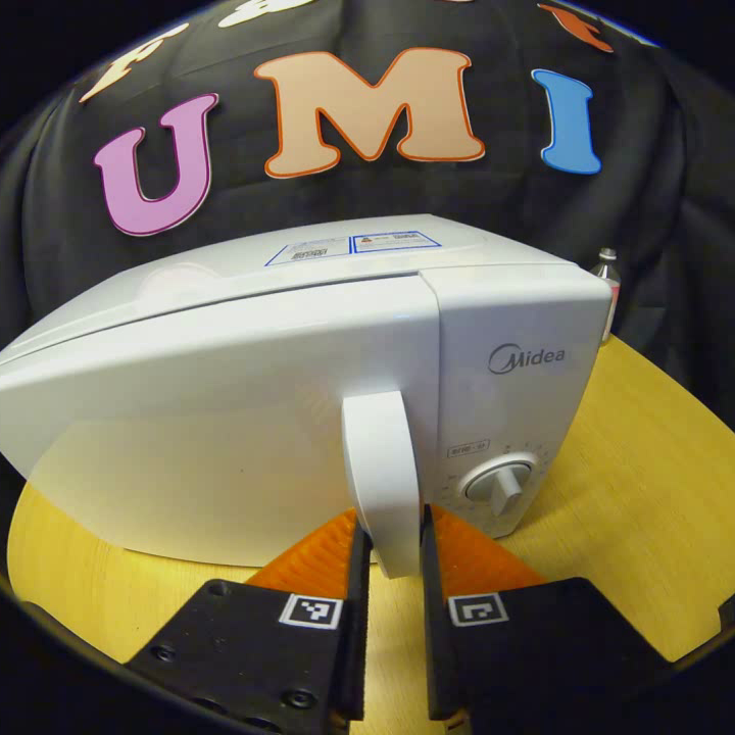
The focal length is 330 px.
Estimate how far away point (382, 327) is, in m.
0.10
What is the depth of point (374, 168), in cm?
40.7
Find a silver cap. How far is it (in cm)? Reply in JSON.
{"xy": [608, 255], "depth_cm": 39.8}
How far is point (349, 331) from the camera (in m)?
0.09
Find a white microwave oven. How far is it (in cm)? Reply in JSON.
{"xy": [271, 408], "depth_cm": 10.6}
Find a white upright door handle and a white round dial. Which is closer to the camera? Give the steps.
White upright door handle: pixel (383, 480), depth ≈ 9.6 cm
White round dial: pixel (500, 485), depth ≈ 14.5 cm
Depths: 9.6 < 14.5
Closer: white upright door handle
